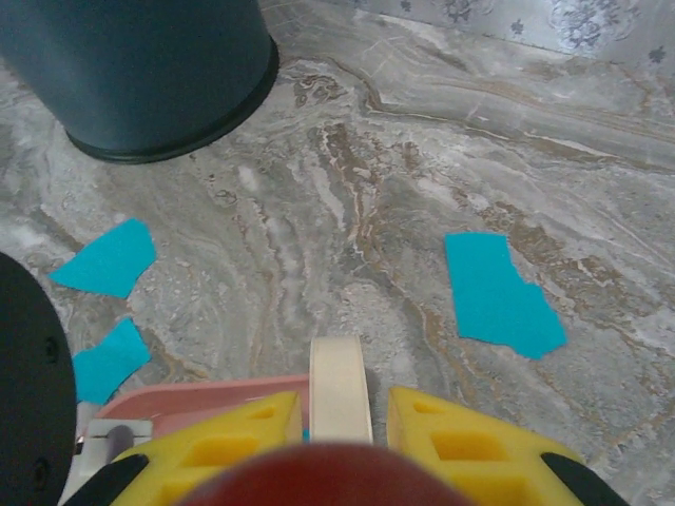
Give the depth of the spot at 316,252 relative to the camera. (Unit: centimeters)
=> 30.3
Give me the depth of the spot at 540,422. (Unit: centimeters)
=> 22.7
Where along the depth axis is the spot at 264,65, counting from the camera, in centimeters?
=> 39.6
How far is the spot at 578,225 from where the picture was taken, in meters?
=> 0.285
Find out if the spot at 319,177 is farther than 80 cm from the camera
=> nope
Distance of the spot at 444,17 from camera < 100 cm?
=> yep
